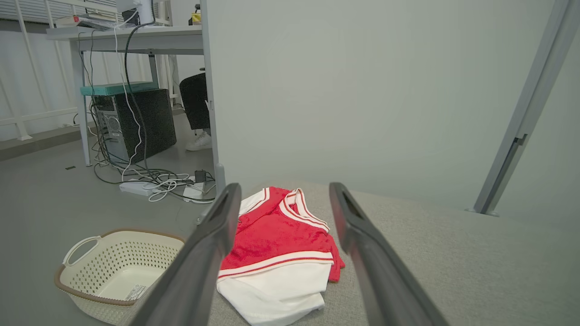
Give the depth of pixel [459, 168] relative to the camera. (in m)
0.681 metres
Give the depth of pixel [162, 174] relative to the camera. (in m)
1.420 metres
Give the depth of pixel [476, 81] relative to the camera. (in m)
0.592 metres
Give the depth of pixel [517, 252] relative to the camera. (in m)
0.339 metres
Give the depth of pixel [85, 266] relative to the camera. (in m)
0.632 metres
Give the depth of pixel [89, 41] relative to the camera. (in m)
1.014 metres
